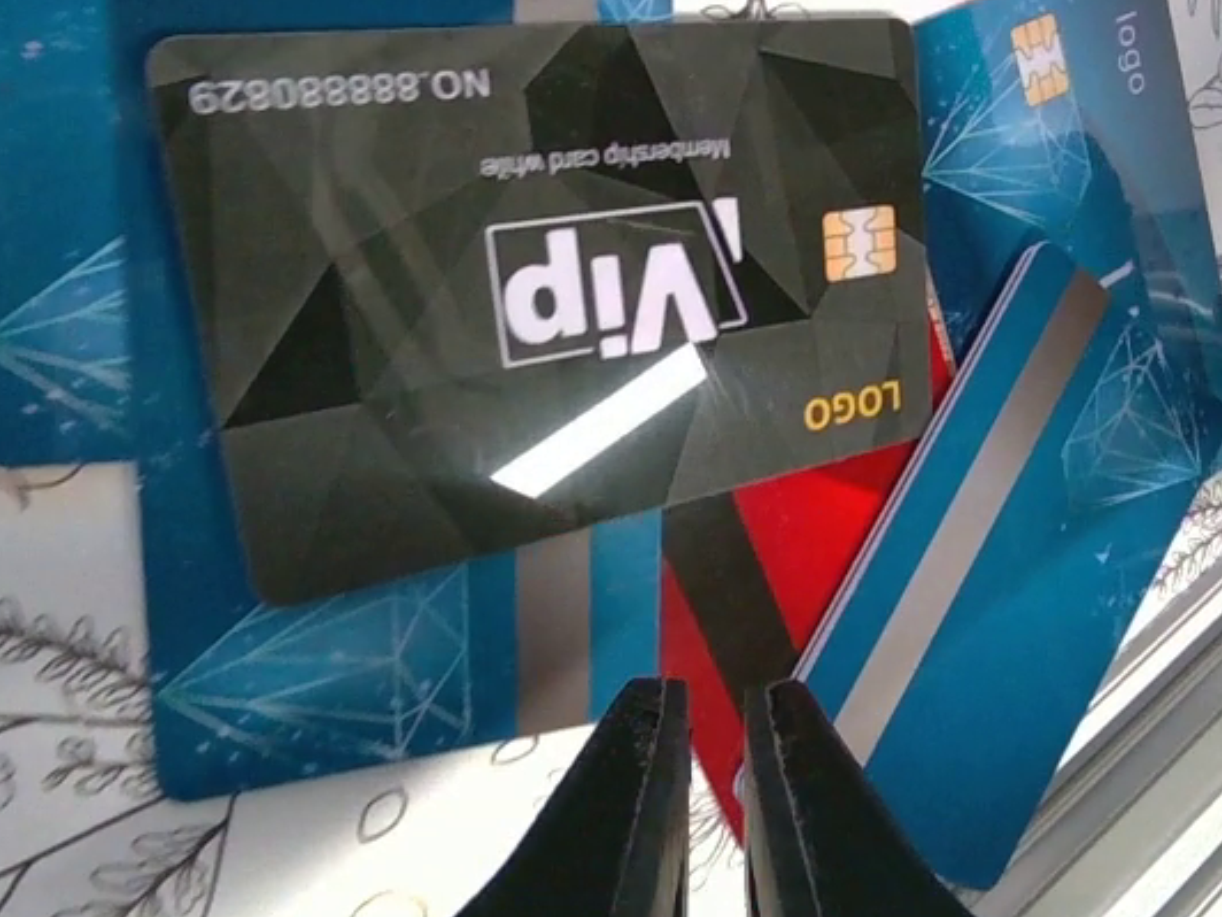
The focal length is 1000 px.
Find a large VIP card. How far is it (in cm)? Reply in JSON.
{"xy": [552, 233], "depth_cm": 10.6}
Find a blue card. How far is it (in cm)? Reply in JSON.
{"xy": [1053, 88], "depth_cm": 13.7}
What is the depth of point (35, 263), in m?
0.088
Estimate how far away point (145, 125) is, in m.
0.089
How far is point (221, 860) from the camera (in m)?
0.103
